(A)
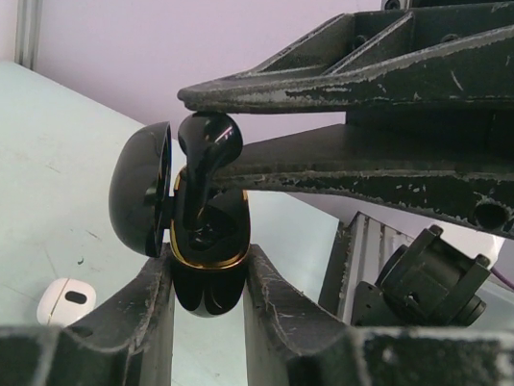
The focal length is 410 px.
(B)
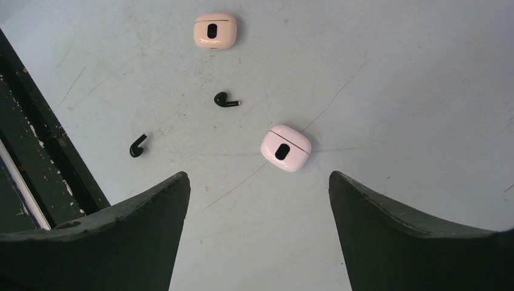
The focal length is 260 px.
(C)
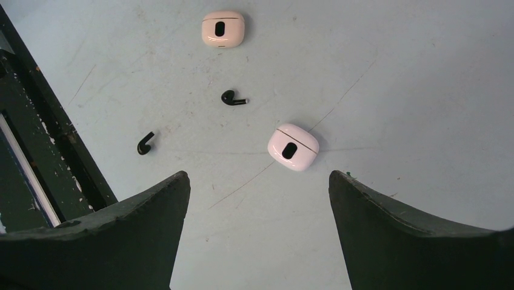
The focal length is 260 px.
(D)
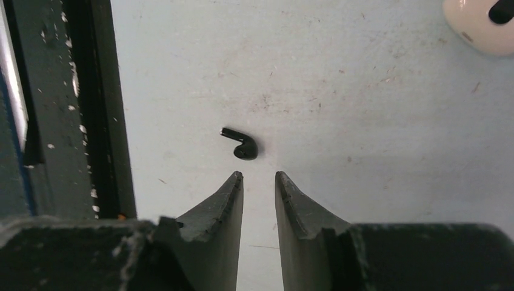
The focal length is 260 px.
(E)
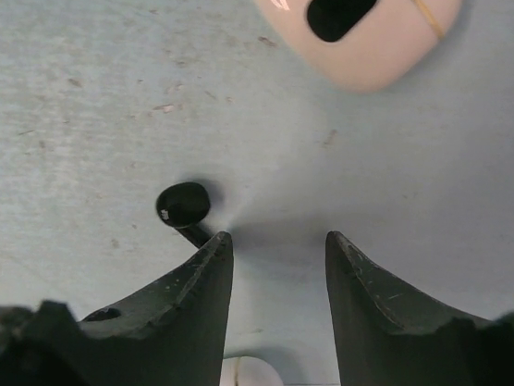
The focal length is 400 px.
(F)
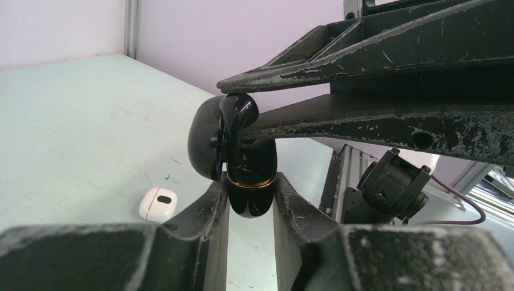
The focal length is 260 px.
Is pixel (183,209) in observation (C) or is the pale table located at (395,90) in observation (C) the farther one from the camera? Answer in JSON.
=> {"estimate": "pale table located at (395,90) in observation (C)"}
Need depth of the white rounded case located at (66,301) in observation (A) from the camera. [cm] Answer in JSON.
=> {"estimate_cm": 34.4}
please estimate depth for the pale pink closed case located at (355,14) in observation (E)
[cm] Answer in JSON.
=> {"estimate_cm": 9.6}
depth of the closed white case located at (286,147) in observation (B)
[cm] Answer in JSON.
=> {"estimate_cm": 28.8}
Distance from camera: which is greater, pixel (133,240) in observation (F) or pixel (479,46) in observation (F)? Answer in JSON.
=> {"estimate": "pixel (479,46) in observation (F)"}
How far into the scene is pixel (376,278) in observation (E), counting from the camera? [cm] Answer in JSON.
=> {"estimate_cm": 9.4}
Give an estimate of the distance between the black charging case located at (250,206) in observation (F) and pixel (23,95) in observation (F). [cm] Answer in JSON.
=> {"estimate_cm": 59.6}
